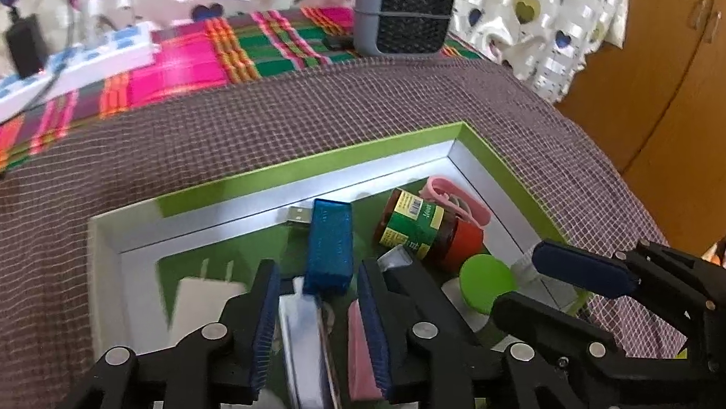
1. Suppose each object is pasted where the other one was. Is the blue block at (x=329, y=269) now to the left or right of the white power strip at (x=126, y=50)?
Left.
2. From the camera's view, which side of the blue block at (x=329, y=269) should I push, left or right, to slide it away from the white power strip?
Left.
3. Scanning this photo from top to bottom, which of the blue block at (x=329, y=269) or the white power strip do you reach last?
The blue block.
4. If a banner gradually covered the image from the bottom up, which of the blue block at (x=329, y=269) or the white power strip would be hidden first?
The blue block.
